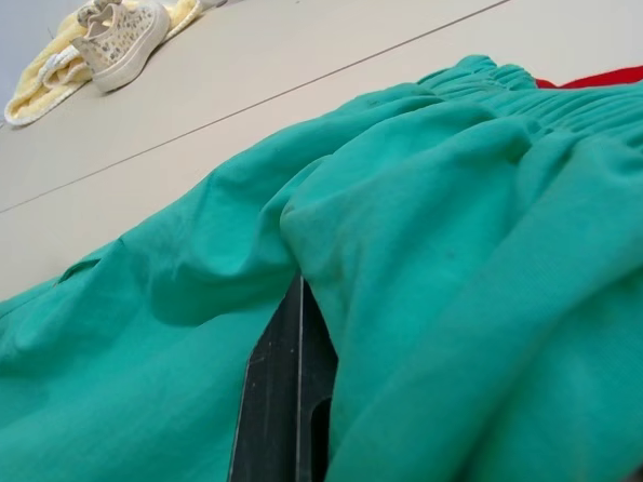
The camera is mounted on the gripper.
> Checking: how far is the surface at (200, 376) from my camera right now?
Its depth is about 93 mm.
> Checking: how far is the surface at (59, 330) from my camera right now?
Its depth is about 141 mm.
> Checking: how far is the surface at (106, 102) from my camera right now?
Its depth is about 523 mm.
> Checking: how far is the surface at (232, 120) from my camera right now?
Its depth is about 316 mm.
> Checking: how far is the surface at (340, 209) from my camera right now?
Its depth is about 70 mm.
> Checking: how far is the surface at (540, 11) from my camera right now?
Its depth is about 248 mm.
